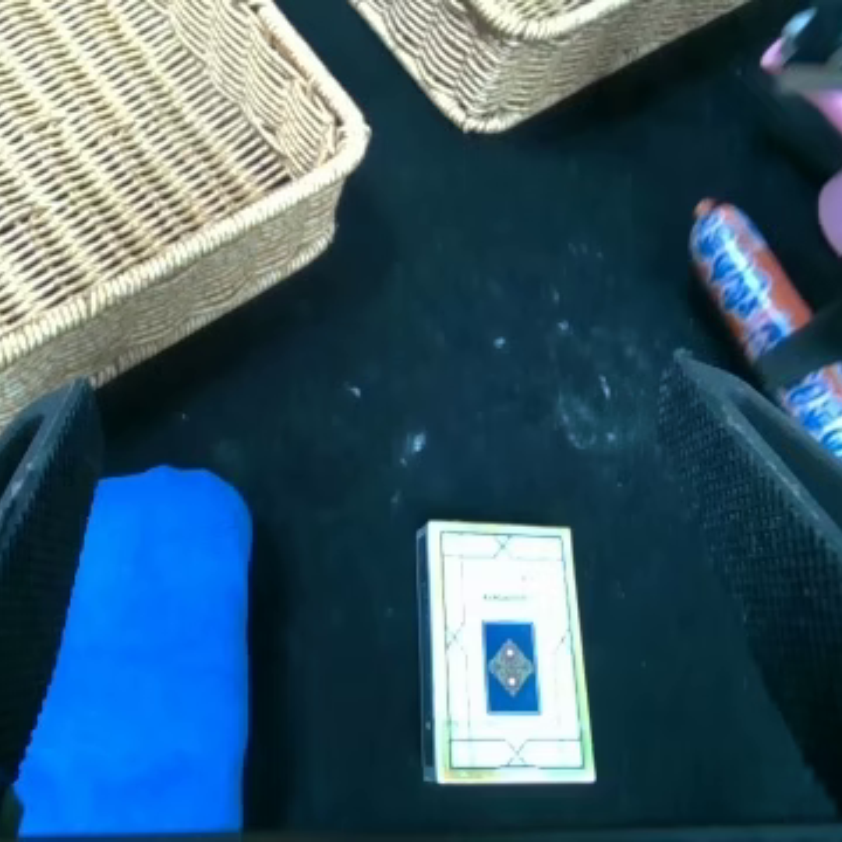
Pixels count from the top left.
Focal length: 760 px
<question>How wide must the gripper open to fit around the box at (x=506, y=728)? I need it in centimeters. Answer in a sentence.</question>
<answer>The box at (x=506, y=728) has a width of 6.3 cm.</answer>
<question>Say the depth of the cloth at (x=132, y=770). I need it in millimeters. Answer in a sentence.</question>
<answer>In camera coordinates, the cloth at (x=132, y=770) has a depth of 222 mm.</answer>
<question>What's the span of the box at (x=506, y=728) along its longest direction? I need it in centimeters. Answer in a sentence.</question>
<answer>At its longest, the box at (x=506, y=728) measures roughly 9.4 cm.</answer>
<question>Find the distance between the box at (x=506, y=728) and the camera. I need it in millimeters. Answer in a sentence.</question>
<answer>The z-distance from the camera to the box at (x=506, y=728) is 274 mm.</answer>
